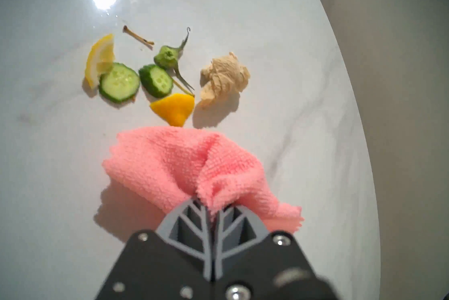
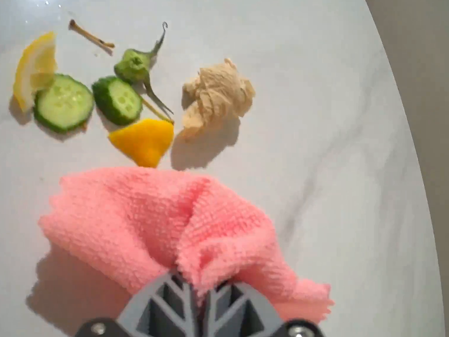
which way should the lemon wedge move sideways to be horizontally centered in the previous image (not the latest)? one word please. right
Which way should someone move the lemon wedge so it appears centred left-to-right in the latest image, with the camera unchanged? right
